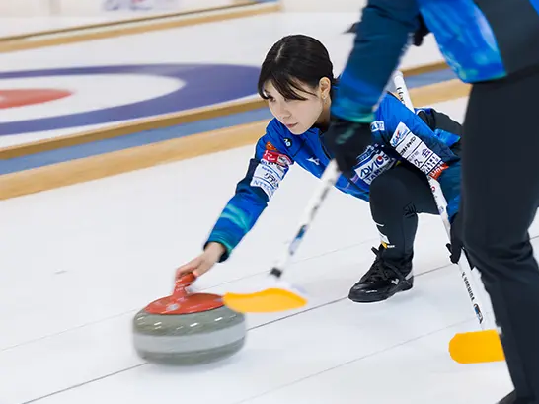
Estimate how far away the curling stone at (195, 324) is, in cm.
671.6
